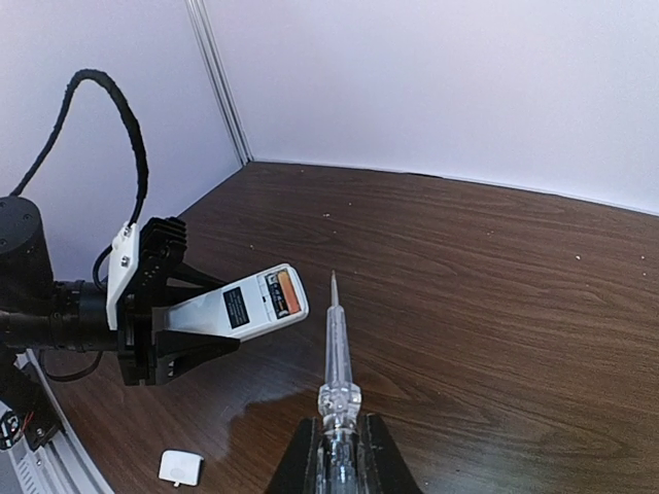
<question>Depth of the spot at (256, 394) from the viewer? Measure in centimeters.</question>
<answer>35.5 cm</answer>
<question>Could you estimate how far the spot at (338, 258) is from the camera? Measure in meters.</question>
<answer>0.511 m</answer>
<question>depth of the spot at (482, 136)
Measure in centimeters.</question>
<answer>56.4 cm</answer>
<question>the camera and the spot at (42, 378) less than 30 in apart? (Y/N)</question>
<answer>Y</answer>
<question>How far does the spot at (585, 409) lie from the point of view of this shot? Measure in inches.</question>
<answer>10.0 in</answer>
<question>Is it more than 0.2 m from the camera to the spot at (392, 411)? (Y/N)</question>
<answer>Y</answer>
